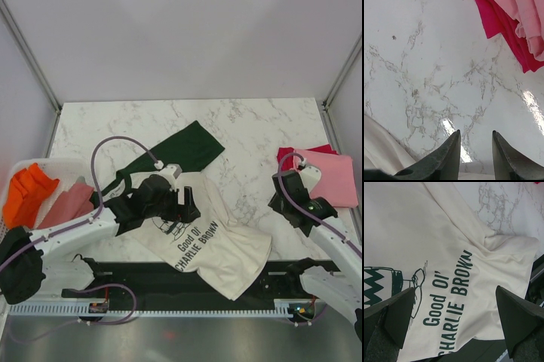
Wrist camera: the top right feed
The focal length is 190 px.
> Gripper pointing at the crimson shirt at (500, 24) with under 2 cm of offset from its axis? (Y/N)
N
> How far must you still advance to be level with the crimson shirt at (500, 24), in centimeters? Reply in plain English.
The forward offset of the crimson shirt at (500, 24) from the gripper's fingertips along the gripper's pointing direction is 13.9 cm.
